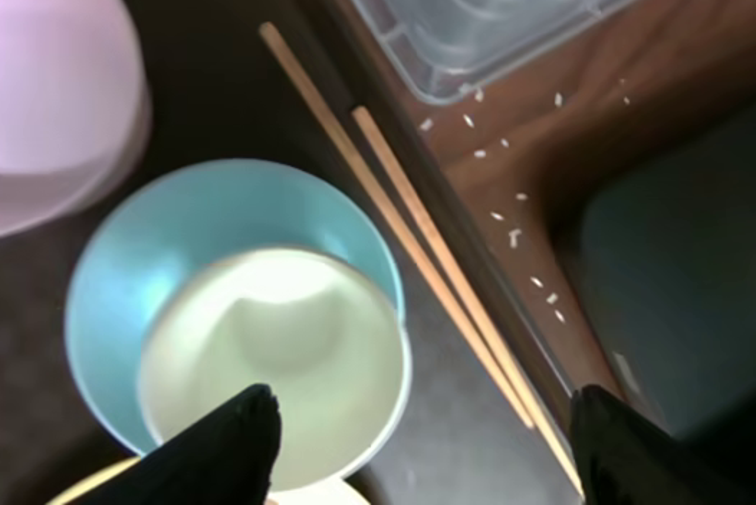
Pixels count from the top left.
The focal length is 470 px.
My fingers reach the chopstick at pixel <275, 39> once I move 6.8 centimetres left, 6.3 centimetres up and 17.0 centimetres forward.
My fingers reach the light blue bowl at pixel <226, 207> once I move 7.6 centimetres left, 0.5 centimetres up and 10.1 centimetres forward.
